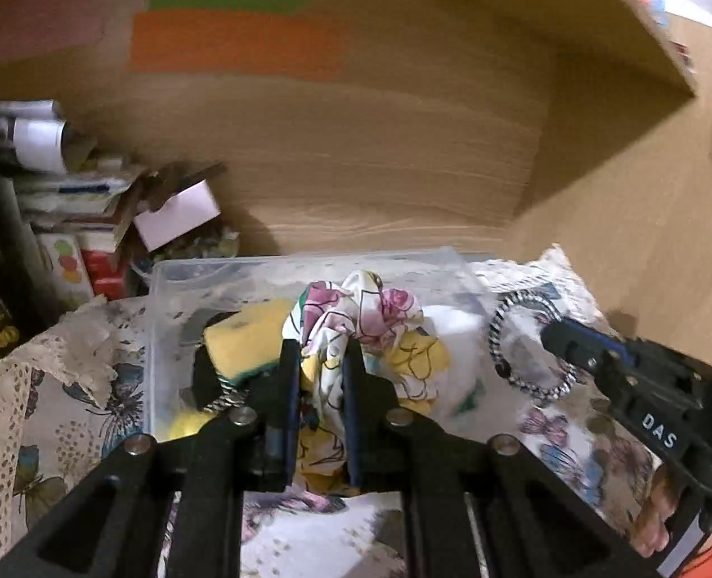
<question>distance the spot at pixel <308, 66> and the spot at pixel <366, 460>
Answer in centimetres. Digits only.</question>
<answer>32.9</answer>
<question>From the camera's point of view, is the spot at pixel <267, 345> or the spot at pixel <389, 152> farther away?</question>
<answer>spot at pixel <389, 152></answer>
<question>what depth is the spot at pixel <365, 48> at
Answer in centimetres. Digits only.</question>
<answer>28.3</answer>
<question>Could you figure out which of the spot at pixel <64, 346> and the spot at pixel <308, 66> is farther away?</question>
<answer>spot at pixel <308, 66></answer>
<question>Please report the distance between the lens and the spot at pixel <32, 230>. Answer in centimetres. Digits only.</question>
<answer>16.4</answer>
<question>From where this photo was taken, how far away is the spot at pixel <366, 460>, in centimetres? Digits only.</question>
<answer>7.2</answer>
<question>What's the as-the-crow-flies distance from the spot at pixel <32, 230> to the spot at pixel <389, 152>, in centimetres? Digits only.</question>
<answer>36.1</answer>
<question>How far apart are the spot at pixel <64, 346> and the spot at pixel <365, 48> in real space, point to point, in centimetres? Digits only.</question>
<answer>36.3</answer>
